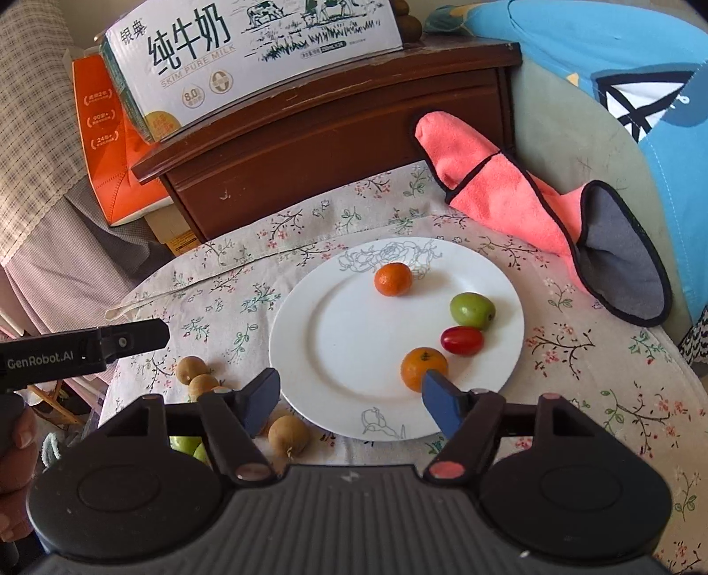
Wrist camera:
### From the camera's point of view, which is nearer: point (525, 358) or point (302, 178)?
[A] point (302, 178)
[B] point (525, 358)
B

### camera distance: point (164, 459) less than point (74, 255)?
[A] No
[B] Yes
B

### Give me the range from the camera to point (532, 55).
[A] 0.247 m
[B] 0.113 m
A

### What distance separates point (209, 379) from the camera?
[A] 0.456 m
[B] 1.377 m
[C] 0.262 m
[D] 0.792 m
C

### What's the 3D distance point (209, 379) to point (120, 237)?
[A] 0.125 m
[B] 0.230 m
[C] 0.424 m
C

